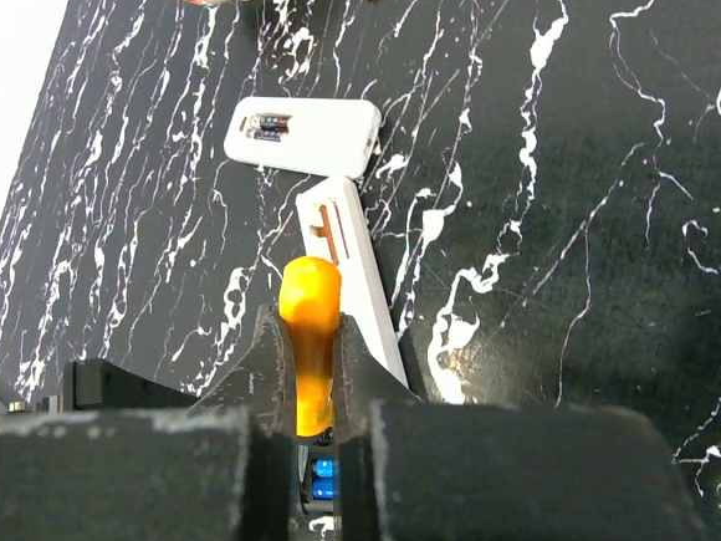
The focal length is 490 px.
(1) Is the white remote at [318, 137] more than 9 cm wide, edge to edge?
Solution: No
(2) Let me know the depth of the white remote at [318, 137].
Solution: It's 31.4 cm away.
